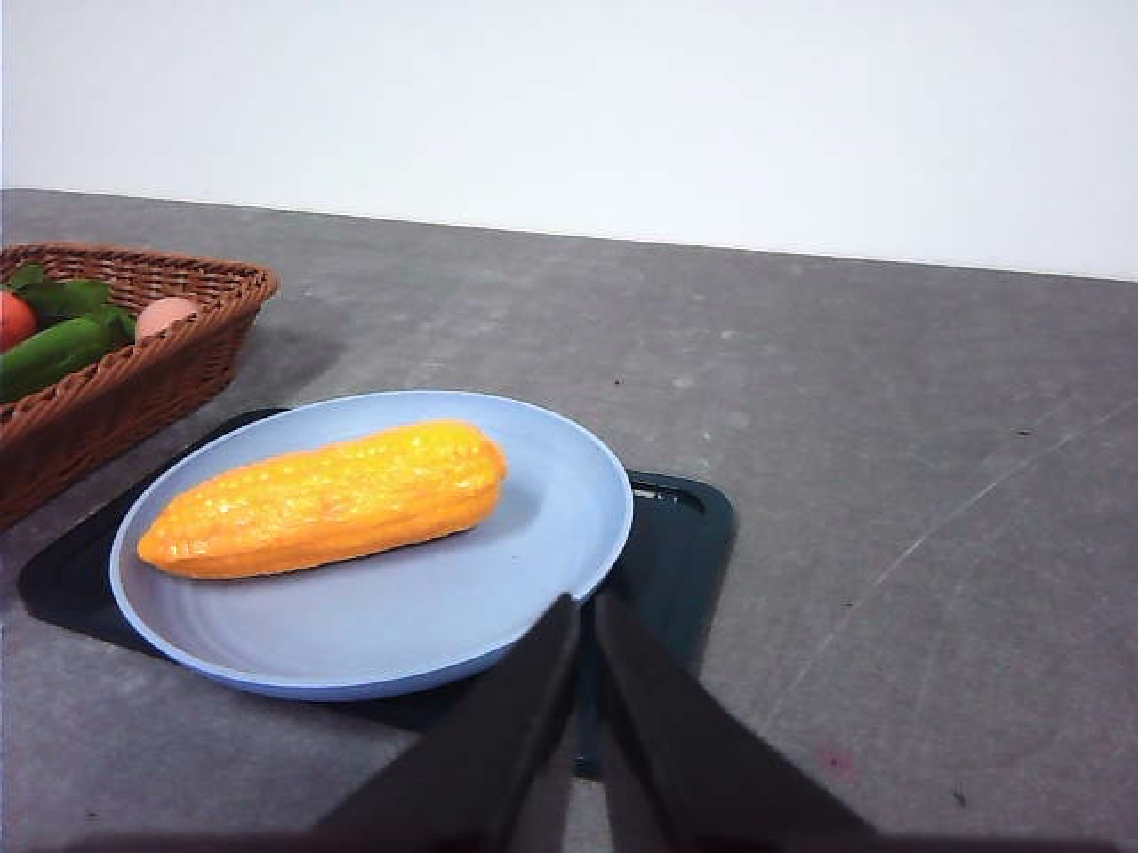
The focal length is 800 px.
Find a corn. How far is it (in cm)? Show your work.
Pixel: (326, 496)
Endpoints: (137, 550), (503, 462)
Size in pixels = sqrt((503 - 137)**2 + (550 - 462)**2) = 376 px
Real size ~ 13.8 cm
Depth = focal length * real size / size in pixels = 800 * 13.8 / 376 = 29.4 cm
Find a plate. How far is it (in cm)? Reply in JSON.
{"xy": [550, 534], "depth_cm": 34.2}
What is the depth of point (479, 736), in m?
0.079
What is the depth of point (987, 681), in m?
0.283
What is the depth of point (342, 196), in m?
0.763
